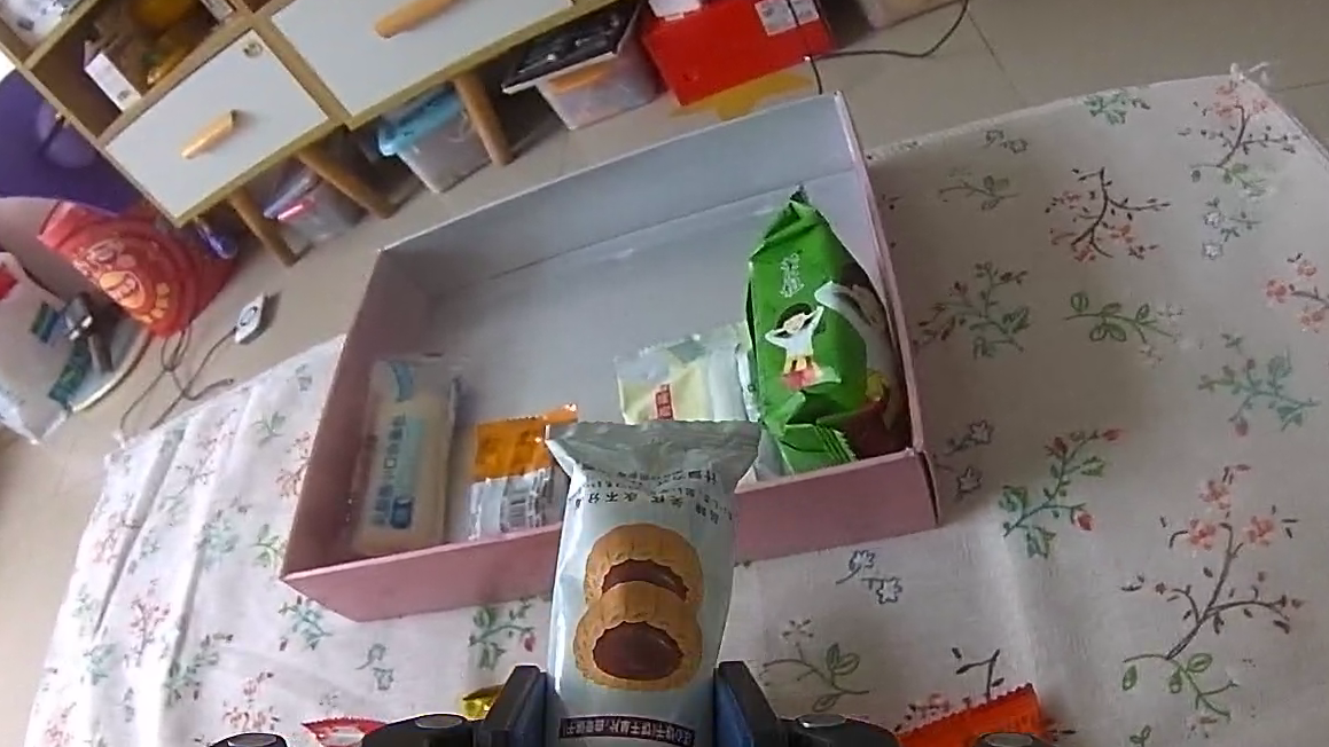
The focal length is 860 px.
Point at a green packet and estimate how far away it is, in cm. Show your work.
Pixel: (815, 330)
Edges: (748, 339), (888, 319)
Span in pixels = sqrt((888 - 748)^2 + (339 - 319)^2) = 141 px
True span ≈ 4.5 cm
Depth = focal length * true span / span in pixels = 860 * 4.5 / 141 = 27.4 cm
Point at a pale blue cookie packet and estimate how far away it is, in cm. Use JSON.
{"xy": [638, 594], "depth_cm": 12.4}
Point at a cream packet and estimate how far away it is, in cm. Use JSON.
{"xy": [683, 387], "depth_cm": 31.0}
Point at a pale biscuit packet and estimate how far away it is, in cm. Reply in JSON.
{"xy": [403, 473], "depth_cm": 34.4}
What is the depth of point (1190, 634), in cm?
19.9
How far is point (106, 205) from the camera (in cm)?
116.5
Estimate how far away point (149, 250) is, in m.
1.29
